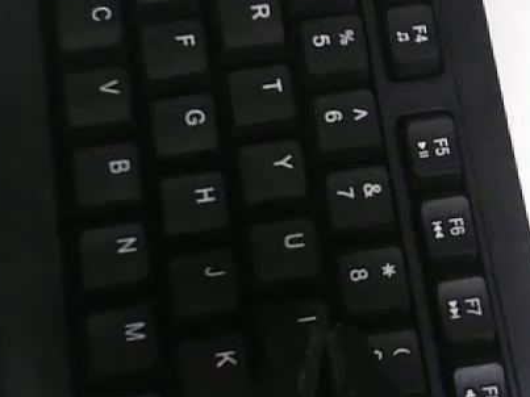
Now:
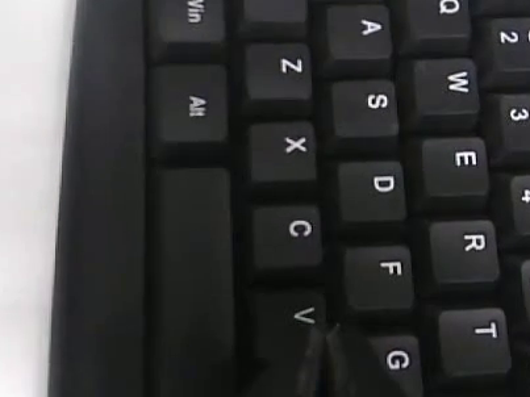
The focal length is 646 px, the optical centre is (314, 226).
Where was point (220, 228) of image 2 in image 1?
[30, 20]
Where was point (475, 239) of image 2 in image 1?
[261, 8]
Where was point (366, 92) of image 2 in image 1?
out of view
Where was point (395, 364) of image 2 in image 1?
[192, 120]
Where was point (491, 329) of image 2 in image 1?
[277, 83]
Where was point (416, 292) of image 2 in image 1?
[212, 61]
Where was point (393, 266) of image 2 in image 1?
[187, 38]
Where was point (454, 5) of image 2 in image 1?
out of view
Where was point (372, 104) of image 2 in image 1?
out of view
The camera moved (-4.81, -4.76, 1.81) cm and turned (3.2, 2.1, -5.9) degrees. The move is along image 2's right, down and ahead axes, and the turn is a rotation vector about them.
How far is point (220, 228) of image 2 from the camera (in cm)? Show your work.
In image 1: (30, 20)
Lens distortion: small
Corrected for the turn = (30, 20) rotated by (-3.2, -2.1, 5.9) degrees = (28, 27)
Parallax in y = 27 - 228 = -201 px
Pixels from centre = 27 - 226 = -199 px
Depth = (focal length * move down - pixels from centre * move ahead) / parallax = (646 * (-4.76) - (-199) * 1.81) / (-201) = (-3074.96 - (-360.19)) / (-201) = -2714.77 / (-201) = 13.5 cm
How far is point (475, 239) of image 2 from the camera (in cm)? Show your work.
In image 1: (261, 8)
Lens distortion: small
Corrected for the turn = (261, 8) rotated by (-3.2, -2.1, 5.9) degrees = (259, 41)
Parallax in x = 259 - 475 = -216 px
Pixels from centre = 259 - 314 = -55 px
Depth = (focal length * move right - pixels from centre * move ahead) / parallax = (646 * (-4.81) - (-55) * 1.81) / (-216) = (-3107.26 - (-99.55)) / (-216) = -3007.71 / (-216) = 13.9 cm
